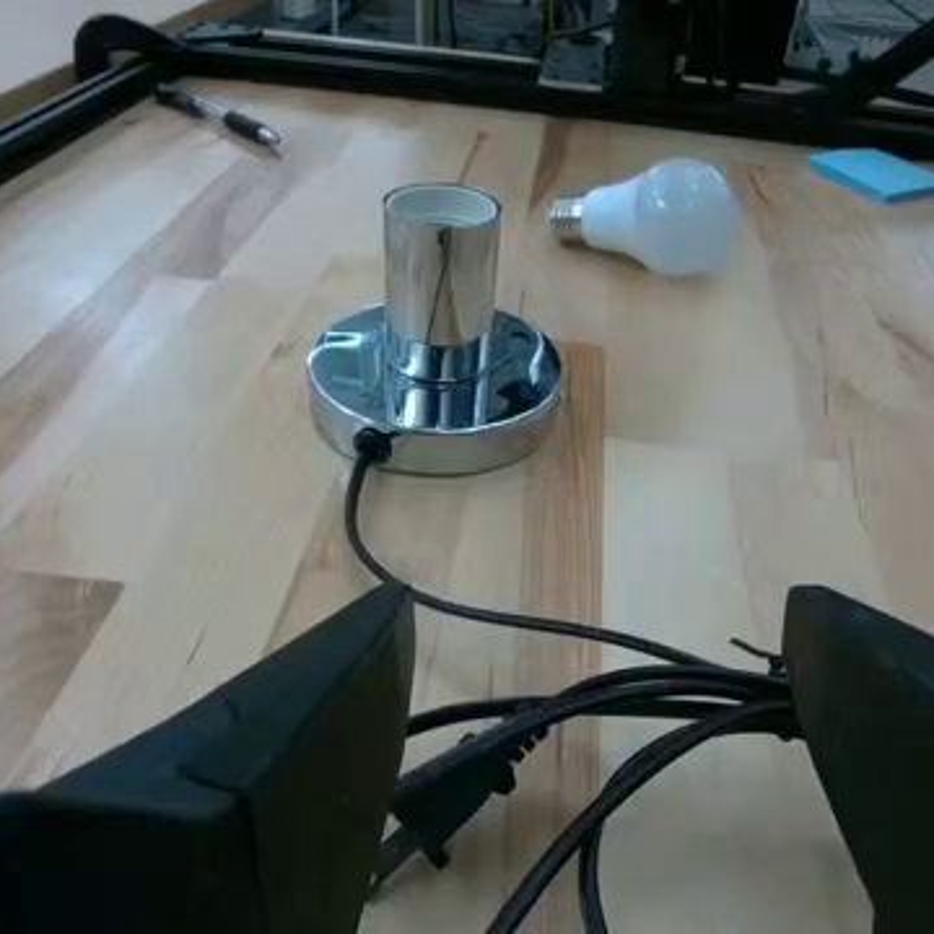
[request] If the gripper moves right in the camera's view, relative to the lightbulb is it heading away from it or toward it?
[reply] toward it
[request] If a laser dot intended for the round shiny silver socket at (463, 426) fell on the lightbulb, would the dot be off to the left or right of where it should be?
[reply] right
[request] If the screen darkens row by row starting at the top, which of the round shiny silver socket or the lightbulb goes dark first?
[reply] the lightbulb
